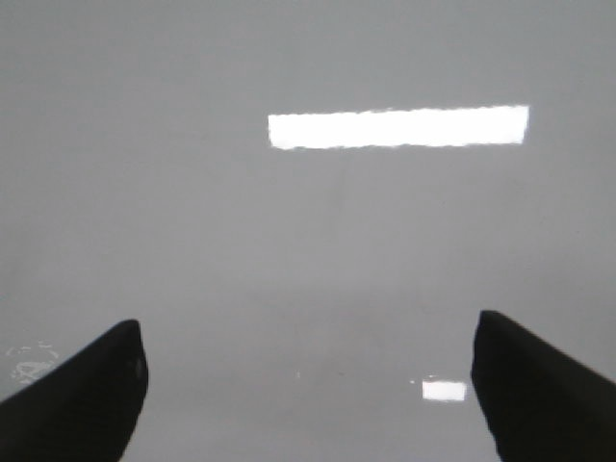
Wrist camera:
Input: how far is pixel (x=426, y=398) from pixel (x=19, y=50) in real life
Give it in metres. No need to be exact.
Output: The 3D distance between pixel (x=19, y=50) and pixel (x=426, y=398) comes to 0.44 meters.
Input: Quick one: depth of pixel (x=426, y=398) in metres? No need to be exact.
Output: Relative to the camera, pixel (x=426, y=398) sits at a depth of 0.32 meters.
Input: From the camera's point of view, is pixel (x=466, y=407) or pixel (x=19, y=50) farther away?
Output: In this photo, of pixel (x=19, y=50) and pixel (x=466, y=407), the more distant one is pixel (x=19, y=50).
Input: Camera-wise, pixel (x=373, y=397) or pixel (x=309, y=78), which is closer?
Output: In the comparison between pixel (x=373, y=397) and pixel (x=309, y=78), the closer to the camera is pixel (x=373, y=397).
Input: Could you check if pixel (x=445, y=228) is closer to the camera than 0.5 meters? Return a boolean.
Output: true
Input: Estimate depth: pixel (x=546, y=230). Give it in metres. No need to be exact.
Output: Pixel (x=546, y=230) appears at a camera distance of 0.34 meters.
